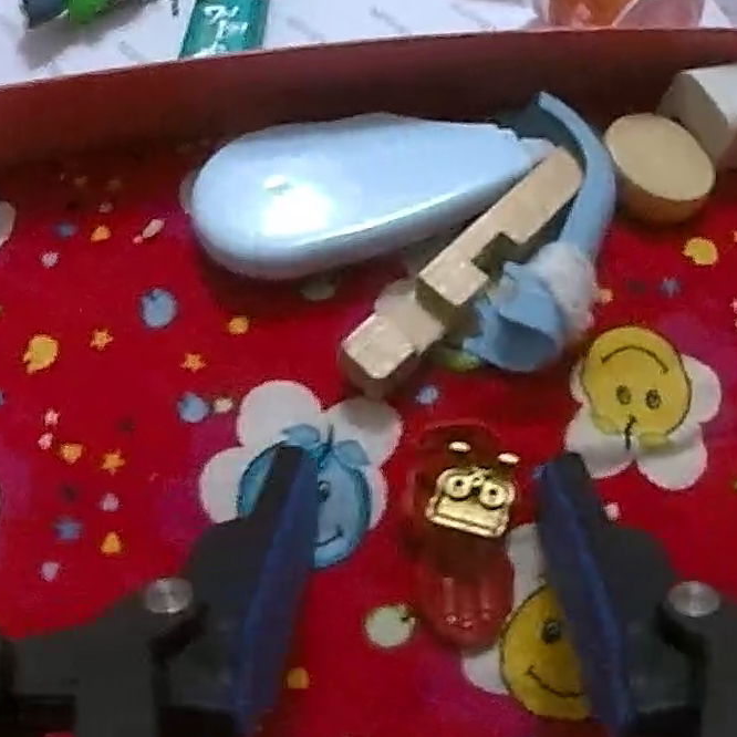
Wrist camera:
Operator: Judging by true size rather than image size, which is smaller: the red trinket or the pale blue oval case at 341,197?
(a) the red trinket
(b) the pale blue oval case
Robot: a
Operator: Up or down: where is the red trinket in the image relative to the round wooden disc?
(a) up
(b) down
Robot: b
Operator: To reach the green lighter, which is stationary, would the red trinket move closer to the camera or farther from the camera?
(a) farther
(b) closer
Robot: a
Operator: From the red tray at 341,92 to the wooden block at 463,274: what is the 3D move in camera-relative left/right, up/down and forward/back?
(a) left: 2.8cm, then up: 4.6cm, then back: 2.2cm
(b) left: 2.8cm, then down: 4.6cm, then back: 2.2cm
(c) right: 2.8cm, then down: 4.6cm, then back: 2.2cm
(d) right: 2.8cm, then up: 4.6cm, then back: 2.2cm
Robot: c
